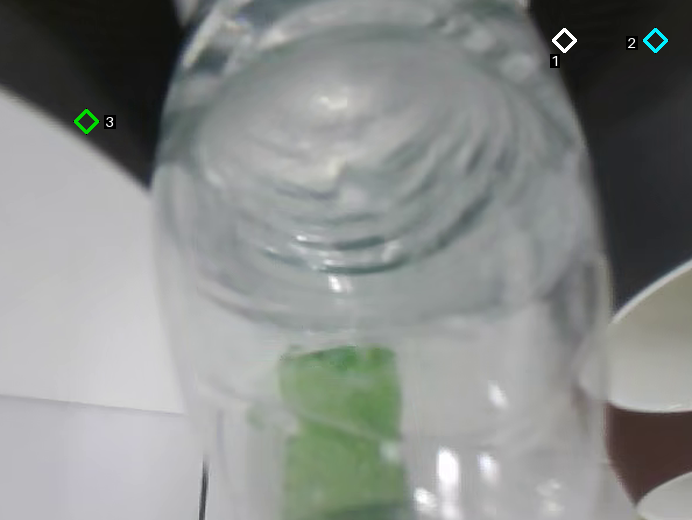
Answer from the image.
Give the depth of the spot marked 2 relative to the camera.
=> 0.066 metres
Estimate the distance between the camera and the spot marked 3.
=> 0.083 metres
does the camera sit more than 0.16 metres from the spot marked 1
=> no
